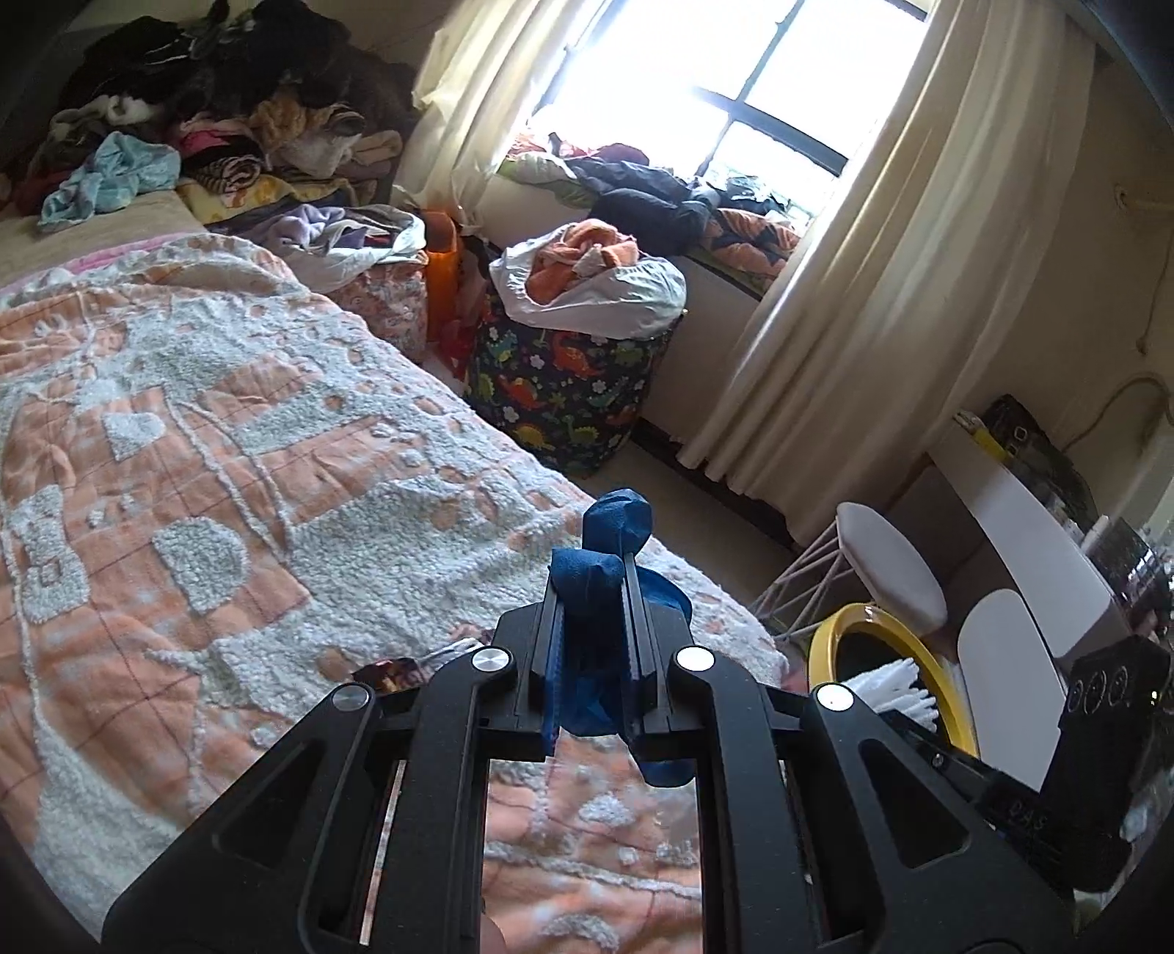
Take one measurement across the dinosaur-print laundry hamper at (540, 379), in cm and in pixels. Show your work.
Physical size: about 49.1 cm
Endpoints: (469, 363), (642, 403)
Apparent size = sqrt((642 - 469)^2 + (403 - 363)^2) = 178 px
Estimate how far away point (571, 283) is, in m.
1.009
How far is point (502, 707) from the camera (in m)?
0.069
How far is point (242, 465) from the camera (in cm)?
21.1
